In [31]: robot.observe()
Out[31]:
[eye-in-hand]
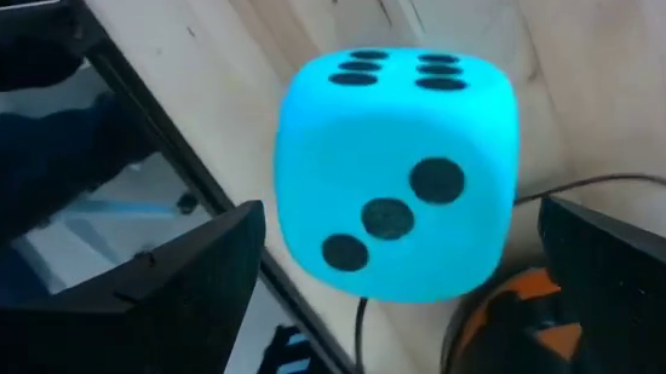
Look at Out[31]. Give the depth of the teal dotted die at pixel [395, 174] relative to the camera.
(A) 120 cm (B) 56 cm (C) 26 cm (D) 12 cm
(D) 12 cm
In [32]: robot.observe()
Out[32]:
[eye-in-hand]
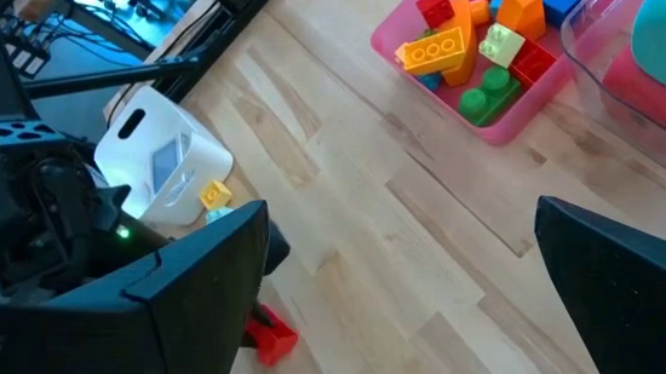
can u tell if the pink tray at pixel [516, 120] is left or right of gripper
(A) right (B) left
(A) right
